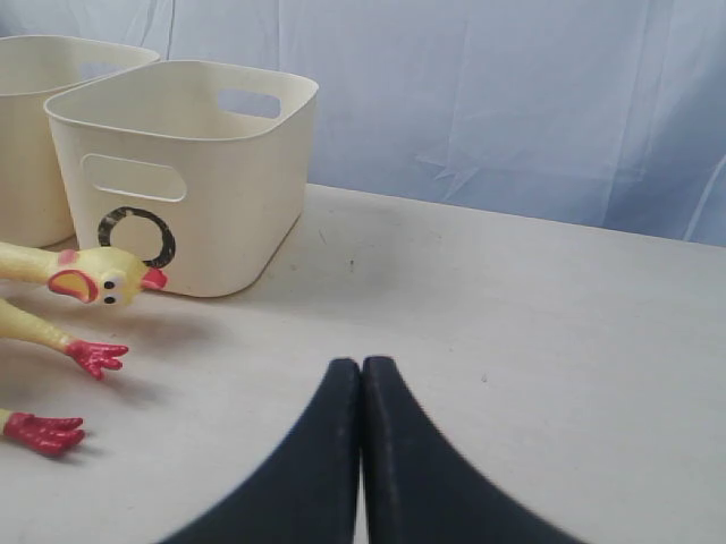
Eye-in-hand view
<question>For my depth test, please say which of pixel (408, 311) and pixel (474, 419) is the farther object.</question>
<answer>pixel (408, 311)</answer>
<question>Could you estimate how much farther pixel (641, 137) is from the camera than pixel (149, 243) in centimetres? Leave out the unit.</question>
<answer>28.9</answer>
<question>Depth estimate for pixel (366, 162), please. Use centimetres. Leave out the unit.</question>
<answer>82.5</answer>
